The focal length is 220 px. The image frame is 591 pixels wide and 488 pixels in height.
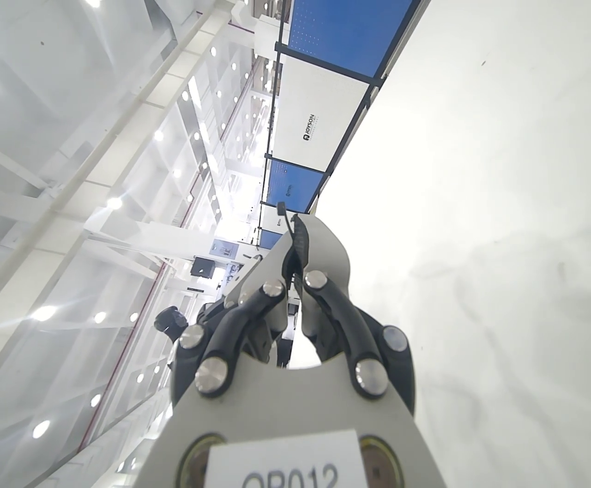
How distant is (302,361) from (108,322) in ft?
21.441

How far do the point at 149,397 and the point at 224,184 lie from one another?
714.8 cm

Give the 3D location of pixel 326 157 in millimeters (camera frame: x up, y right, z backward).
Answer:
(1006, 380, -2778)

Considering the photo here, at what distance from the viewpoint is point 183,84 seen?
16.156 ft

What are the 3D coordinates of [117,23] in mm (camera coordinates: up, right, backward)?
(4006, -3481, -3879)

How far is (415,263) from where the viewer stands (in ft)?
0.645

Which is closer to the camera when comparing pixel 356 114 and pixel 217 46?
pixel 356 114

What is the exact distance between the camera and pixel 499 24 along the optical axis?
6.43 inches

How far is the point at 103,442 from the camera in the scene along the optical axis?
4750mm

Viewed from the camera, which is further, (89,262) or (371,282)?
(89,262)

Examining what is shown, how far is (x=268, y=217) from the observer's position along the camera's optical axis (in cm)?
432.1

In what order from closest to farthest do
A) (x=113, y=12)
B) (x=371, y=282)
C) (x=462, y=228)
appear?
(x=462, y=228) < (x=371, y=282) < (x=113, y=12)

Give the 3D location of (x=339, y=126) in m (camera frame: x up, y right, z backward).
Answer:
(1.230, 0.475, -2.394)

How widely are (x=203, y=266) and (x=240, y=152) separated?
13.663 feet

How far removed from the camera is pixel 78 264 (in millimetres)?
3930

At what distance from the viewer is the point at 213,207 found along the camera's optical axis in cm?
727.6

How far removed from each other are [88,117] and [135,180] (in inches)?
53.24

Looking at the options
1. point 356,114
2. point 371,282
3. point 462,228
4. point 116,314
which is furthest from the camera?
point 116,314

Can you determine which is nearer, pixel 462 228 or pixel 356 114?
pixel 462 228

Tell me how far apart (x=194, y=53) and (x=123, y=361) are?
26.297 ft

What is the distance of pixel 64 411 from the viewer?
4.188 meters

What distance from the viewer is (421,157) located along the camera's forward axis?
0.225 meters

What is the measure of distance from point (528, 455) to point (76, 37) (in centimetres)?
606.7
